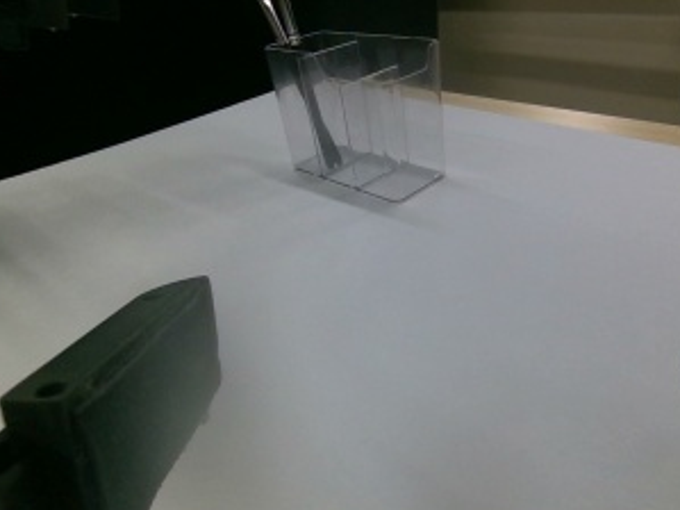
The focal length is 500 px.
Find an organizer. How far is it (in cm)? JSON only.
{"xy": [353, 80], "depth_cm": 32.2}
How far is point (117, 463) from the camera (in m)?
0.061
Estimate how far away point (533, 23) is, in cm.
145.0
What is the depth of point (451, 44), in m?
1.640
